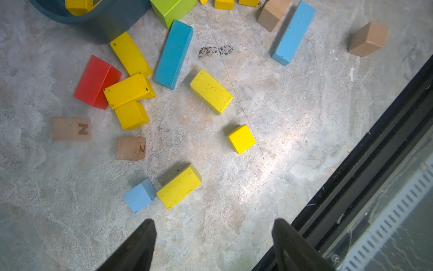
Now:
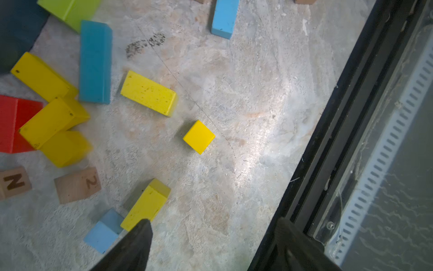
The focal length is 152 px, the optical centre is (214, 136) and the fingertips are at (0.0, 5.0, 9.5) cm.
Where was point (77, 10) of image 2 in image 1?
[175, 10]
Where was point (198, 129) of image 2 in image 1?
[242, 133]
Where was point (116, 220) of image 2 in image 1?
[151, 188]
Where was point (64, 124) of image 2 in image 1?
[138, 95]
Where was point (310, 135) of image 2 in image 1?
[335, 169]
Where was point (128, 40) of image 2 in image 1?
[203, 44]
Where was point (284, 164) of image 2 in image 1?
[306, 187]
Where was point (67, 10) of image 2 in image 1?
[170, 9]
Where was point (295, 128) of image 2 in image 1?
[323, 158]
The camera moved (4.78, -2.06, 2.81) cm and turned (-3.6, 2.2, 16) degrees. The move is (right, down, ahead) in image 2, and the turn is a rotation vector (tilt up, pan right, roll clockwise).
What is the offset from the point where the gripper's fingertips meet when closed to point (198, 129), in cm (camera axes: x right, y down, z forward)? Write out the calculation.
Match in image 1: (242, 133)
Lens distortion: small
Without the rotation = (242, 133) rotated by (3.6, -2.2, -16) degrees = (233, 117)
Parallax in x = 233 - 198 = 35 px
Pixels from centre = 233 - 214 = 19 px
Depth = (focal length · move right - pixels from centre · move ahead) / parallax = (152 · 4.78 - 19 · 2.81) / 35 = (726.56 - 53.39) / 35 = 673.17 / 35 = 19.2 cm
Right of the camera = (x - centre x) · depth / focal length = (198 - 214) · 19.2 / 152 = -2.0 cm
Down from the camera = (y - centre y) · depth / focal length = (129 - 136) · 19.2 / 152 = -0.9 cm
Offset = (right, down, depth) - fingertips = (-2.0, -0.9, 19.2) - (0.0, 5.0, 9.5) = (-2.0, -5.9, 9.7) cm
Is that point where the fingertips would close? no
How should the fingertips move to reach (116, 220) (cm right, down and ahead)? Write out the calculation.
Match in image 1: (151, 188)
Lens distortion: small
Without the rotation = (151, 188) rotated by (3.6, -2.2, -16) degrees = (161, 194)
Parallax in x = 161 - 116 = 45 px
Pixels from centre = 161 - 214 = -53 px
Depth = (focal length · move right - pixels from centre · move ahead) / parallax = (152 · 4.78 - (-53) · 2.81) / 45 = (726.56 - (-148.93)) / 45 = 875.49 / 45 = 19.5 cm
Right of the camera ≈ -12.6 cm
Down from the camera ≈ 10.1 cm
Offset = (right, down, depth) - fingertips = (-12.6, 10.1, 19.5) - (0.0, 5.0, 9.5) = (-12.6, 5.1, 10.0) cm
Is that point where the fingertips would close? no
